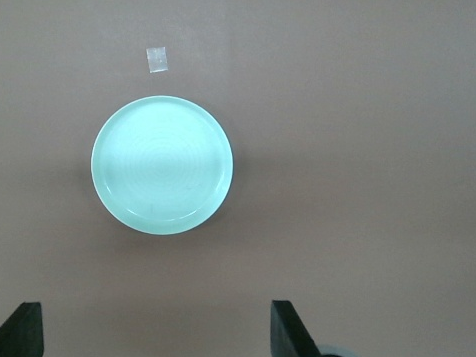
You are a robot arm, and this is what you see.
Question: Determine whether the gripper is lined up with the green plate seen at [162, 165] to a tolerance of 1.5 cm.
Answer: no

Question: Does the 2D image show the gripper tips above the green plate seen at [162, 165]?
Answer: no

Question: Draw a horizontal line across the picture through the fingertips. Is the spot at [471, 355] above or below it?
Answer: below

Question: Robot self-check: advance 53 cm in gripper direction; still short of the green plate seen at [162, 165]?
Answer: no

